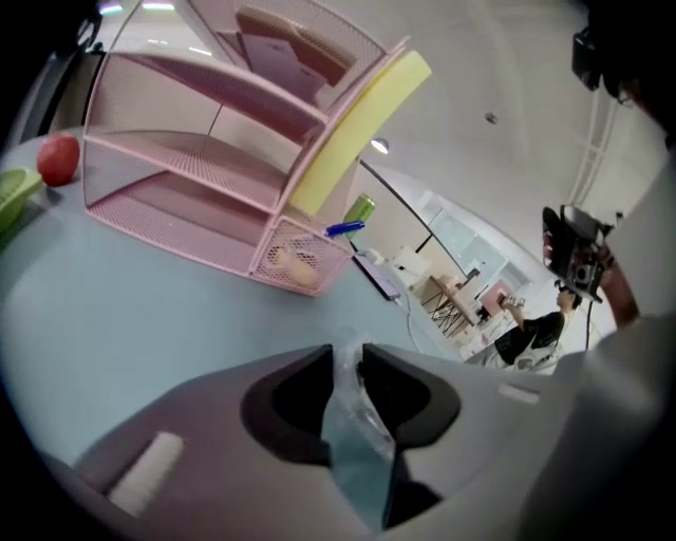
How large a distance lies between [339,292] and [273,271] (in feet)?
0.40

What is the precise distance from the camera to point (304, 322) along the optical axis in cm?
16.1

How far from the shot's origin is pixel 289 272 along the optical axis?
163mm

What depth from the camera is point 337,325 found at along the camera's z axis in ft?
0.61

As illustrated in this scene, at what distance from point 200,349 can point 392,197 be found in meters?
0.82

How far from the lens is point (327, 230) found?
187 millimetres

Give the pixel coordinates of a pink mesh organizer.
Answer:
(210,181)

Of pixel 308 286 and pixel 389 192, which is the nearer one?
pixel 308 286

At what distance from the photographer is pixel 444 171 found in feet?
9.99

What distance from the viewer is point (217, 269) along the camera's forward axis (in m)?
0.14

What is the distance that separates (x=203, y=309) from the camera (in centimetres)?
10.4

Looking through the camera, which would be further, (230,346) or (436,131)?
(436,131)

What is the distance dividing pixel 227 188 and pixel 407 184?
209.60 inches

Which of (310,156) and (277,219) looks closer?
(310,156)

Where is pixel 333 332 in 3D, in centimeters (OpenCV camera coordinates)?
(-0.6, 7.5, 17.4)

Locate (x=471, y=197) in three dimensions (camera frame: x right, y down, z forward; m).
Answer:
(2.729, -1.438, 2.550)

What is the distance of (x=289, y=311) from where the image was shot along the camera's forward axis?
16.1cm

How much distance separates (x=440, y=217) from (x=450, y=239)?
35.03 inches
